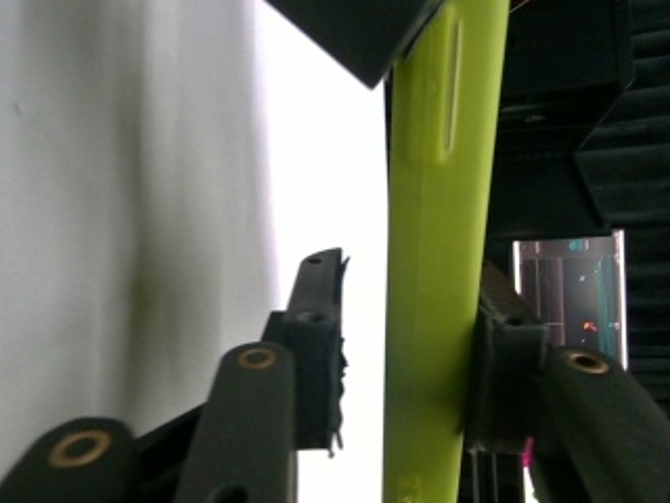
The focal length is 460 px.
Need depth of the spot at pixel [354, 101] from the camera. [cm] The camera is 34.5 centimeters from the spot at pixel [354, 101].
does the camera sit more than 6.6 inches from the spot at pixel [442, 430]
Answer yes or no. no
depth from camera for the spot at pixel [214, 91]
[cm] Estimated at 15.9 centimeters.
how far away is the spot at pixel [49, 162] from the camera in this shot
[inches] It's roughly 3.8 inches from the lens.
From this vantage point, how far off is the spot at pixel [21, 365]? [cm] I'd estimate 8.7 centimeters.
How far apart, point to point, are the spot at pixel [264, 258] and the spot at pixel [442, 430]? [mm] Around 119 millimeters, point to point.
